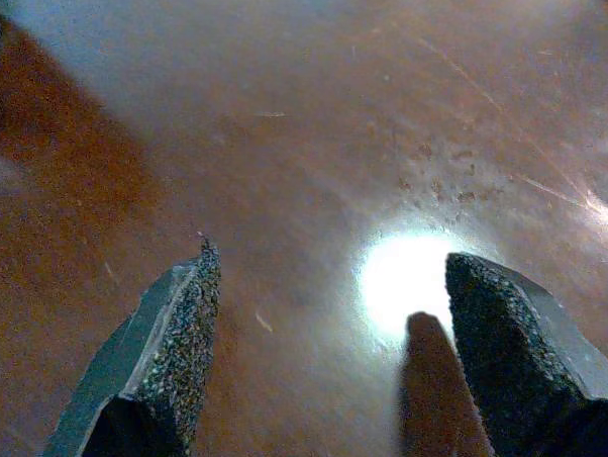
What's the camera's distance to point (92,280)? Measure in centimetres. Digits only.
11.8

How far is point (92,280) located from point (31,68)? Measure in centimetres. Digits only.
12.0

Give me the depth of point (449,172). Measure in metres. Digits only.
0.153

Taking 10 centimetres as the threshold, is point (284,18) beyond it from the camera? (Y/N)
Y

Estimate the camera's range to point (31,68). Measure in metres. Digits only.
0.179

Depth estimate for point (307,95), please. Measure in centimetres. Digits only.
17.4

